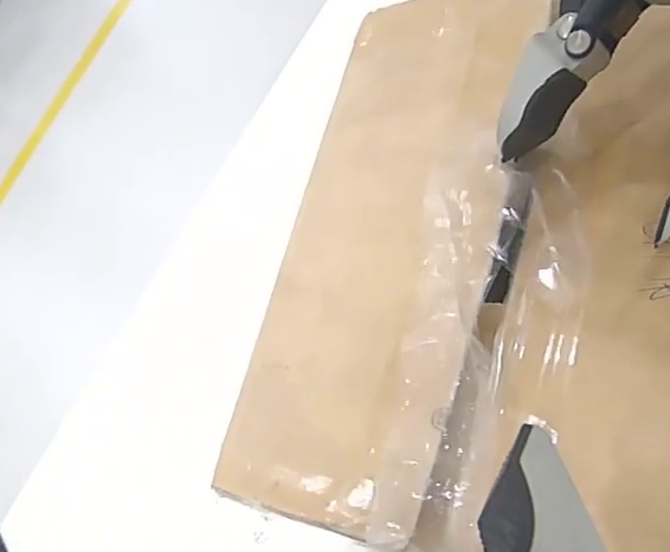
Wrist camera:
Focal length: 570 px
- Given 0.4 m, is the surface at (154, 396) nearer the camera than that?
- no
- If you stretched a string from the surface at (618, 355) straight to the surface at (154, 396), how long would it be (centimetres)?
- approx. 42 cm
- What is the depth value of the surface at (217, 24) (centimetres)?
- approx. 197 cm
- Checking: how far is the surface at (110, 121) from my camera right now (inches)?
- approx. 78 in
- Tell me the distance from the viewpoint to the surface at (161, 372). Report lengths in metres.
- approx. 0.54 m
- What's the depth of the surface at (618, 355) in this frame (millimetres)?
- approx. 243 mm
